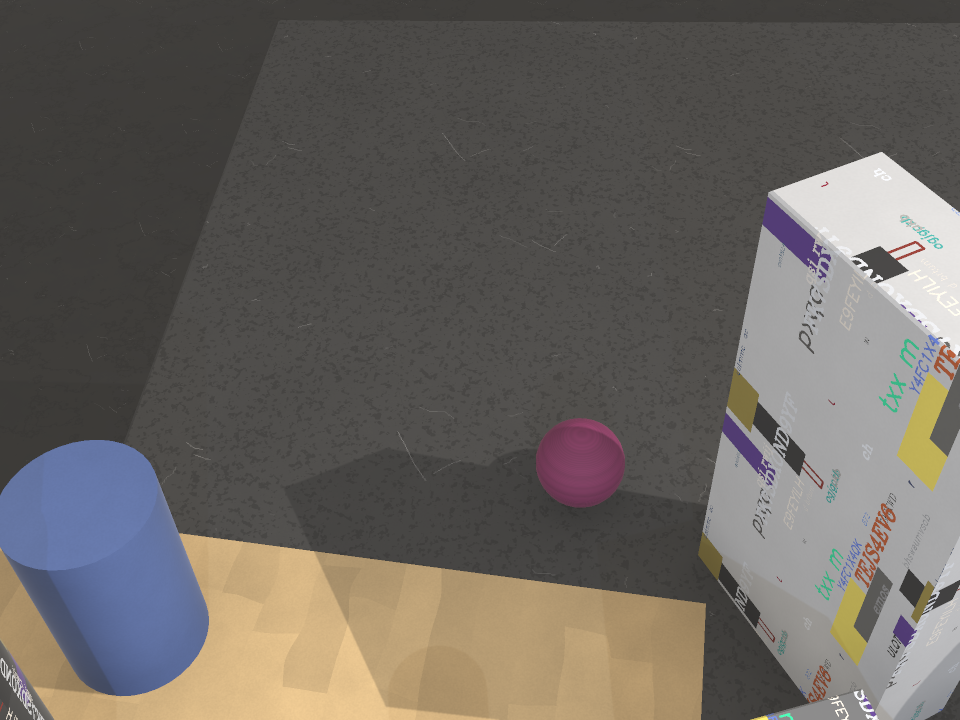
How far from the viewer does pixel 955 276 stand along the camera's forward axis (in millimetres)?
289

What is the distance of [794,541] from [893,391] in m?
0.093

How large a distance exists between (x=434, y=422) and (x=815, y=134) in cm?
30.2

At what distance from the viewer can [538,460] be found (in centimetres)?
45.4

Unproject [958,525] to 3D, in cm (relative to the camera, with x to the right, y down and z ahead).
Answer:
(12.4, 4.3, 29.0)

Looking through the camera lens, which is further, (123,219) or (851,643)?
(123,219)

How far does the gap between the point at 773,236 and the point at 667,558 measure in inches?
6.73

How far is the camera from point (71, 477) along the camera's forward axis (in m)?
0.378

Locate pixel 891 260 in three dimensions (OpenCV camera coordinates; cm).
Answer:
(10.8, -2.6, 29.4)

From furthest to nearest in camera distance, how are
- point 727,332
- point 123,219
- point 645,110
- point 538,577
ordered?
point 123,219
point 645,110
point 727,332
point 538,577

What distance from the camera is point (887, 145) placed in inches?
24.98

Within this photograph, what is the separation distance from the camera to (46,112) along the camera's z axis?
213.5 cm

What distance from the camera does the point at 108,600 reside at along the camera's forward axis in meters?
0.369

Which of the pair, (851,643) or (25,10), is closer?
(851,643)

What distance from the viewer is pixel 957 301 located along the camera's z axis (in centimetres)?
28.2

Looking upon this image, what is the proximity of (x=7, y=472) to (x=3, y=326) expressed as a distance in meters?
0.302

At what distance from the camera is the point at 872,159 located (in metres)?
0.324
